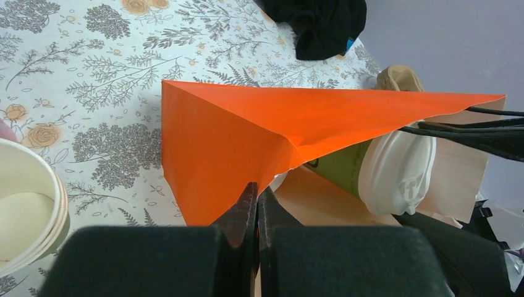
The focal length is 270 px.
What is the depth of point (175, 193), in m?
0.323
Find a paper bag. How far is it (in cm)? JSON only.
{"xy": [245, 132], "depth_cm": 15.5}
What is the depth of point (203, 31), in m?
0.464
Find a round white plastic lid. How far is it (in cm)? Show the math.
Pixel: (399, 159)
Edge pixels: (388, 214), (403, 132)
Apparent size = sqrt((403 - 388)^2 + (214 - 132)^2) = 83 px
Actual size ≈ 6.6 cm
Distance from the camera = focal length * actual size / apparent size = 270 * 6.6 / 83 = 21.5 cm
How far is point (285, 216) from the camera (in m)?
0.094
